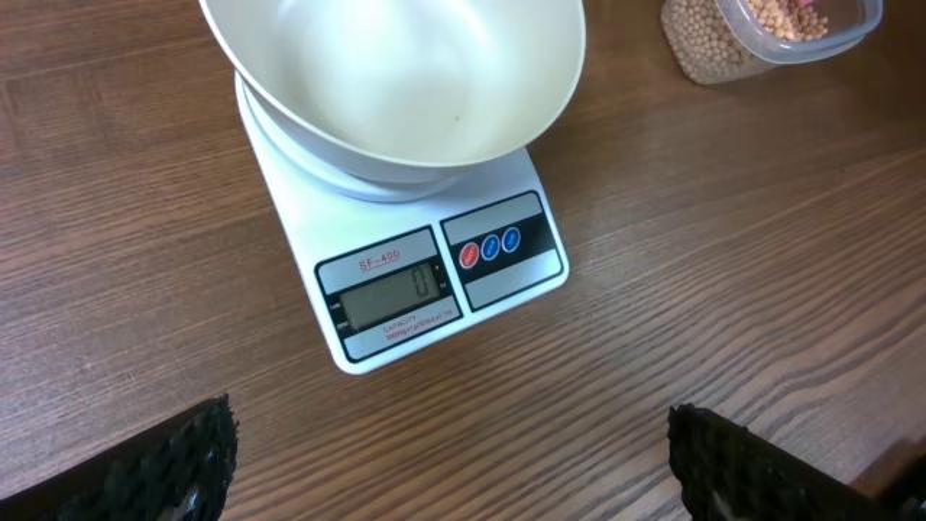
the scale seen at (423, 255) approach depth from the fingertips (cm): 16.5
the scale left/right from fingers (cm; positive means right): -2.2
